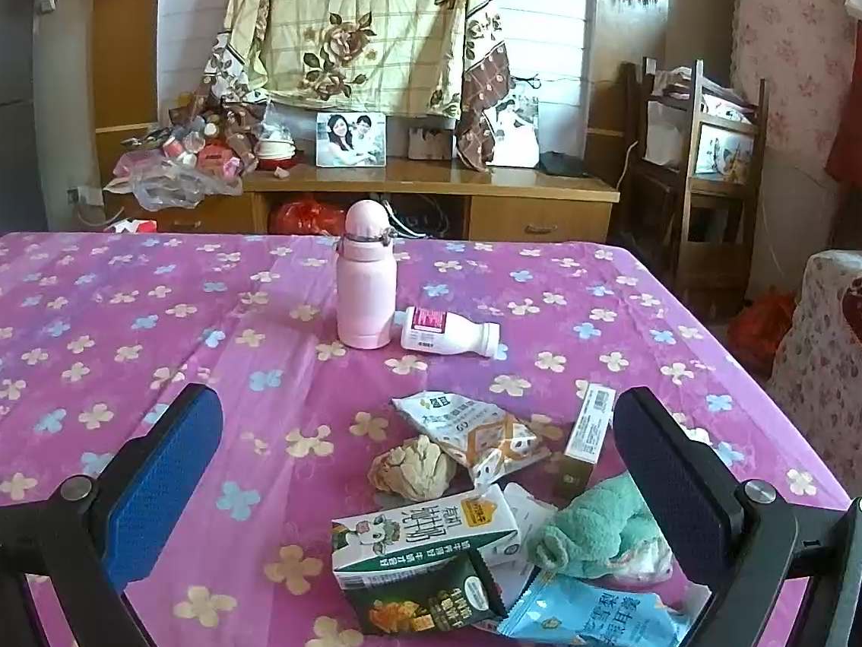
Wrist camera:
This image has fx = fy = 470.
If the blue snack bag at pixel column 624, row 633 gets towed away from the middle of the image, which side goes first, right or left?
right

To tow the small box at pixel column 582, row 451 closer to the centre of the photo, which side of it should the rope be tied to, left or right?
left

